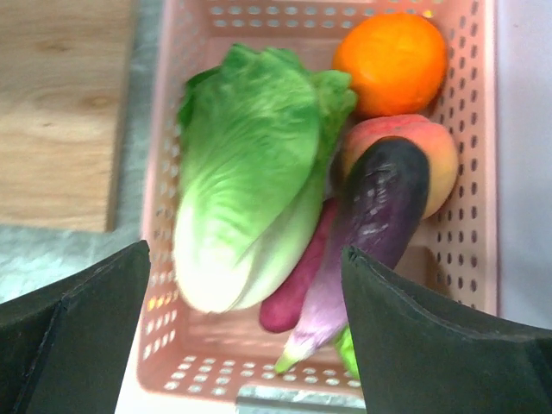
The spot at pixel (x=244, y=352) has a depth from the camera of 294 mm.
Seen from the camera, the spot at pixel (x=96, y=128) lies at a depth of 318 mm.
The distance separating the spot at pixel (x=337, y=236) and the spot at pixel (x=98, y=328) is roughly 142 mm.
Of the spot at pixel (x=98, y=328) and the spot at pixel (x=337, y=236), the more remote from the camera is the spot at pixel (x=337, y=236).
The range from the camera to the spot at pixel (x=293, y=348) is 244 mm.
